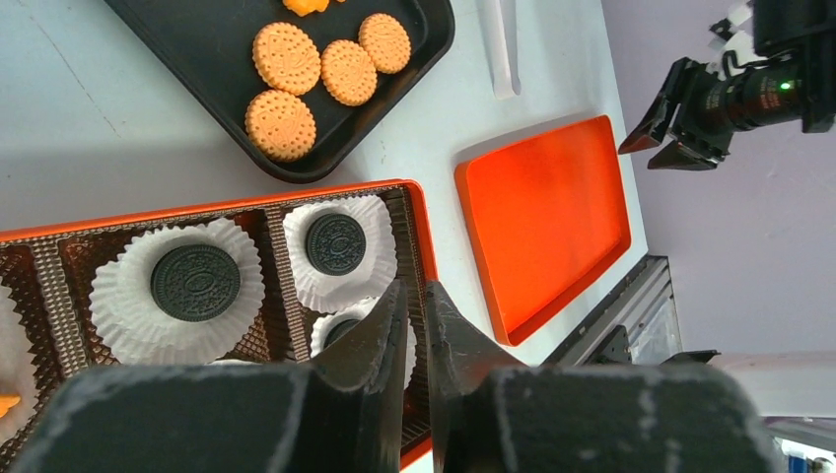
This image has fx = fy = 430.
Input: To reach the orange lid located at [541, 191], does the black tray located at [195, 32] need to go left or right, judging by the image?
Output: right
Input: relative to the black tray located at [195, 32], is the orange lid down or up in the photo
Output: down
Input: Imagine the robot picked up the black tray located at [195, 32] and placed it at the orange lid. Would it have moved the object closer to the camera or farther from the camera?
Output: farther
